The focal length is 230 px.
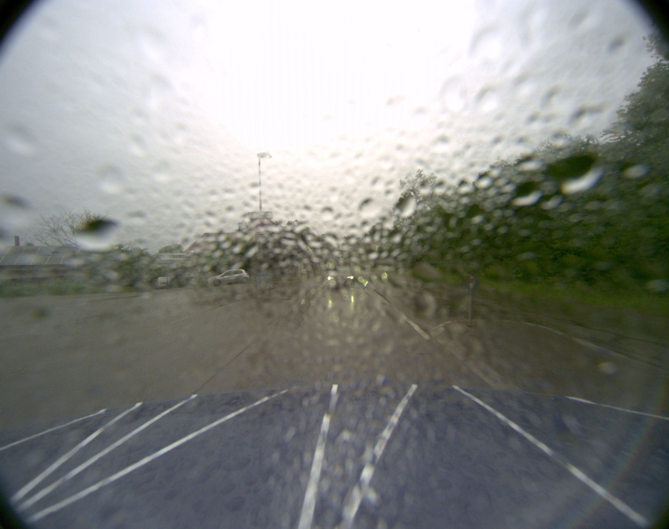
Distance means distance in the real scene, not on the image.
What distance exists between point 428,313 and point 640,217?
25.0 ft

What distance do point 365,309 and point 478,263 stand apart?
10865 mm

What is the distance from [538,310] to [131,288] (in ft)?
94.8

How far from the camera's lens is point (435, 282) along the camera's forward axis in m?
17.9

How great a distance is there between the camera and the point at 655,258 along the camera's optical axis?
6825mm

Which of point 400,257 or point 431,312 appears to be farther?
point 400,257

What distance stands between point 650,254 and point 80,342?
50.1 ft

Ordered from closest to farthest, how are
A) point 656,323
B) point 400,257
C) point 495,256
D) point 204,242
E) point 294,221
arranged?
point 656,323
point 495,256
point 294,221
point 204,242
point 400,257

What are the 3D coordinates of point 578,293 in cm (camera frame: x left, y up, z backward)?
(-814, -87, -789)

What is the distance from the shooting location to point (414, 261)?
2909cm

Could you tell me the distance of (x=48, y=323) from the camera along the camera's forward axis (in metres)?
7.05

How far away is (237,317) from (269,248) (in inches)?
875

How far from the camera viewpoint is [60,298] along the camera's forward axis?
1274cm

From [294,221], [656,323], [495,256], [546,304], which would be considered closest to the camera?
[656,323]

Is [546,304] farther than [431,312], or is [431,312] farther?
[546,304]

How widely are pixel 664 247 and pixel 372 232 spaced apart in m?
61.1

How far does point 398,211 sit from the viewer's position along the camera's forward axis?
1354 inches

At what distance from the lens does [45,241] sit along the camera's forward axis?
80.6 ft

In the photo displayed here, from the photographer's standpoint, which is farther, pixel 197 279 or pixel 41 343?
pixel 197 279

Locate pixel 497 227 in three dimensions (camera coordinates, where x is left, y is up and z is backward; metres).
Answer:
(-8.70, 2.12, -12.62)

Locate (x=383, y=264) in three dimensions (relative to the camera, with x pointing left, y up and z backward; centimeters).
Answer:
(-913, 55, -4536)

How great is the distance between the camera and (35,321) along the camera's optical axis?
288 inches

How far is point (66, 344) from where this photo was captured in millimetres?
5257
